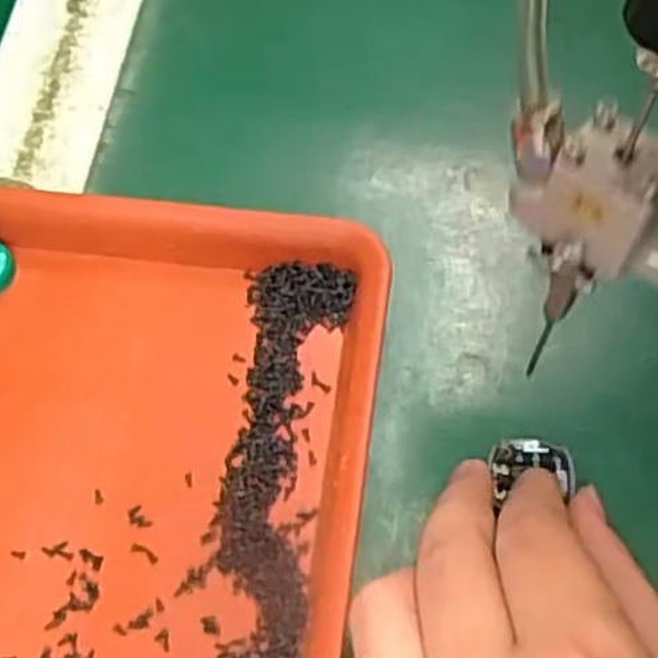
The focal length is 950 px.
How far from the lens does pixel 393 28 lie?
1.192 ft

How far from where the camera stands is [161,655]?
10.31 inches

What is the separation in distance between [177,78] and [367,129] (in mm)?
72

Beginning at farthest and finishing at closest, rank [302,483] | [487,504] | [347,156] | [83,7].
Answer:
[83,7] > [347,156] > [302,483] > [487,504]

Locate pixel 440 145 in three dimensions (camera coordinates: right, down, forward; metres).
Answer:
(0.039, -0.065, 0.341)

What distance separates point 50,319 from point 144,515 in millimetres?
76

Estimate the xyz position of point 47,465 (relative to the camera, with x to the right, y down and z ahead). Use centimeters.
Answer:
(-8.7, 4.2, 29.0)

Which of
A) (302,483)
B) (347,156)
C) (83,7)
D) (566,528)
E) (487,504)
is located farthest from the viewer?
(83,7)

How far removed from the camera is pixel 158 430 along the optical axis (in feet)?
0.963

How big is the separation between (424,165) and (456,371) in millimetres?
79

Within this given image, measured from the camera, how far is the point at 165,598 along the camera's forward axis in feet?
0.883

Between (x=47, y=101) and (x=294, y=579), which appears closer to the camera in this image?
(x=294, y=579)

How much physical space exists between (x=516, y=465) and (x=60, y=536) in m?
0.137

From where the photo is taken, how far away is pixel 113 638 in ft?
0.870

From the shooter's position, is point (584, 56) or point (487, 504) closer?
point (487, 504)

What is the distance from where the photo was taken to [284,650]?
26.1 cm

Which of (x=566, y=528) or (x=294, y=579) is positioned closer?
(x=566, y=528)

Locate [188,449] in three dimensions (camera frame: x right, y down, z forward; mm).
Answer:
(-43, 37, 289)

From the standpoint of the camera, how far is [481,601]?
213mm

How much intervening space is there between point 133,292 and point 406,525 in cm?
11.8

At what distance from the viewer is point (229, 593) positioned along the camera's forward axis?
269 mm

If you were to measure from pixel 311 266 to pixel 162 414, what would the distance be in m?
0.067

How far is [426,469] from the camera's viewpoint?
0.288 m
